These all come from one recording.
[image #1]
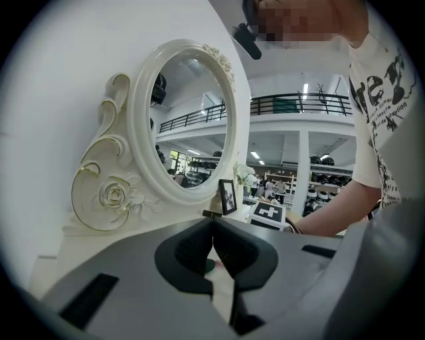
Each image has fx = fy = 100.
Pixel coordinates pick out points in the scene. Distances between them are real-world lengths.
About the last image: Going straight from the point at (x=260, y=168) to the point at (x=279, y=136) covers 2.8 m.
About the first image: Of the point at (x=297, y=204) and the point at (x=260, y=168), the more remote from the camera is the point at (x=260, y=168).
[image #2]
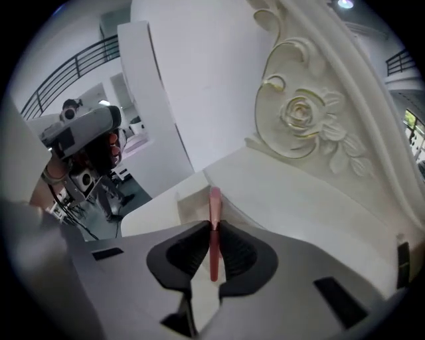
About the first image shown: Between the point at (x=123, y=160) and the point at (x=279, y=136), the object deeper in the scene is the point at (x=279, y=136).
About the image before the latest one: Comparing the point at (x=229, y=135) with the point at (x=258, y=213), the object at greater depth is the point at (x=229, y=135).
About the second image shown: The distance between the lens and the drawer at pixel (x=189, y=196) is 0.2 m.
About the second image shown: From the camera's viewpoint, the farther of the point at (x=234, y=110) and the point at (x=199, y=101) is the point at (x=199, y=101).
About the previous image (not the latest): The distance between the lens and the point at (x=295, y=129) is 2.0 m.
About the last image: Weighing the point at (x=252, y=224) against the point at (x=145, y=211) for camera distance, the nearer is the point at (x=252, y=224).
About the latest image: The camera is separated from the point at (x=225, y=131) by 0.4 m.
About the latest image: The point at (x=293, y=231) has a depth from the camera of 0.1 m.
